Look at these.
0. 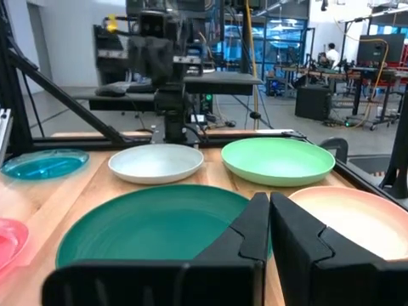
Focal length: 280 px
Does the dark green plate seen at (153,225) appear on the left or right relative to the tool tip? left
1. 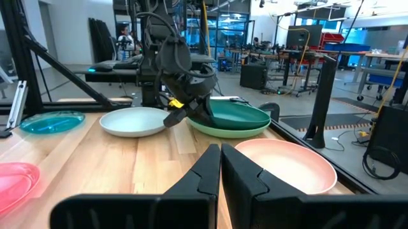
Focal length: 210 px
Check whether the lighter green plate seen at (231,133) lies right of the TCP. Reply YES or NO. YES.
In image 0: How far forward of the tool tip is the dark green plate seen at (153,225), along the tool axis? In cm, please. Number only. 24.4
